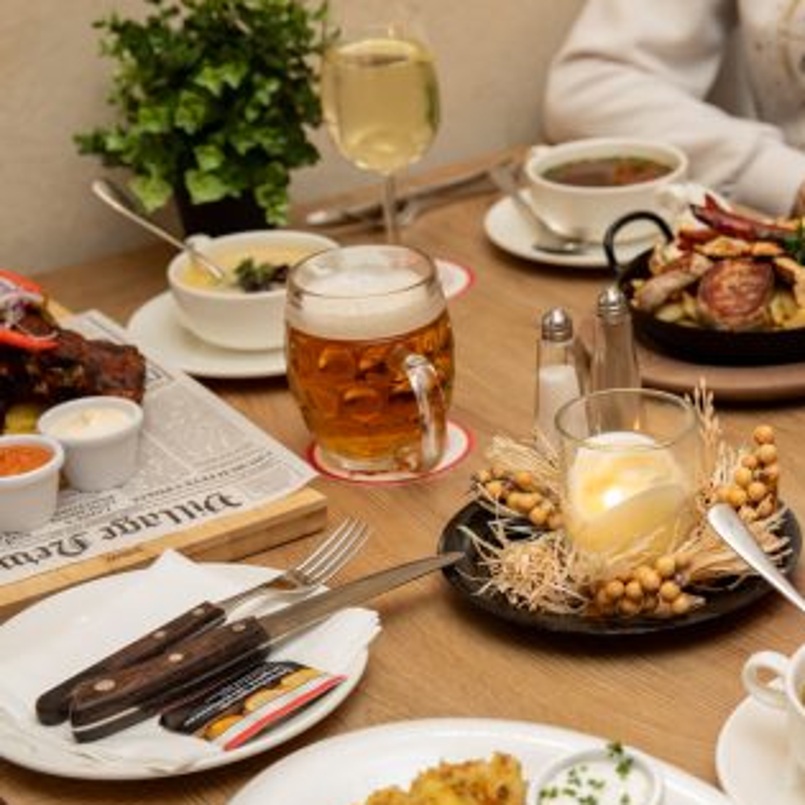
In this photo, of the cast iron skillet and the fork seen at (213,614), the one closer to the camera is the fork.
From the fork seen at (213,614) to the cutlery set seen at (215,640) it is 0.03 meters.
The cutlery set seen at (215,640) is at a depth of 1.30 meters.
